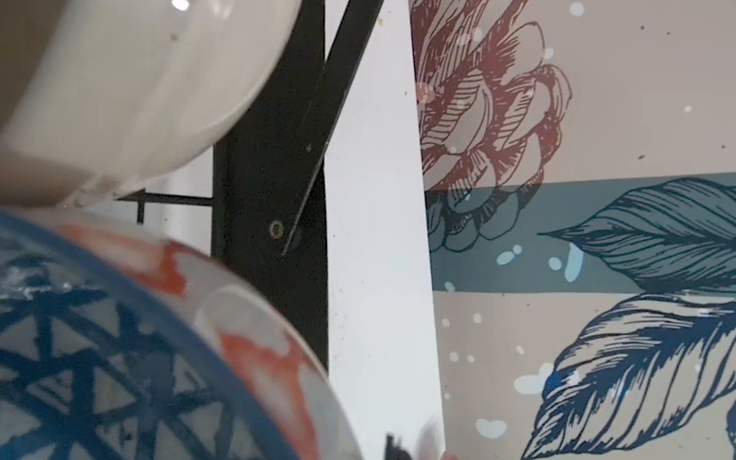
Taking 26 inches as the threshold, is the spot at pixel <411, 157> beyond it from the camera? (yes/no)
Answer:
No
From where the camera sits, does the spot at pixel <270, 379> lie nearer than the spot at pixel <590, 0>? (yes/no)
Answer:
Yes
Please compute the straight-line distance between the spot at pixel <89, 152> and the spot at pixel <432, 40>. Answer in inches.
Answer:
17.6
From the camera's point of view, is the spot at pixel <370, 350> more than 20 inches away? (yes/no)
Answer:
No
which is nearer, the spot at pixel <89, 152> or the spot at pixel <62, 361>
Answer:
spot at pixel <89, 152>
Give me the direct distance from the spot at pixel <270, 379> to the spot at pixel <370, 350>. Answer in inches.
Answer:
11.0
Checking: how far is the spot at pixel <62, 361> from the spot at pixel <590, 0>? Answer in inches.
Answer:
16.8
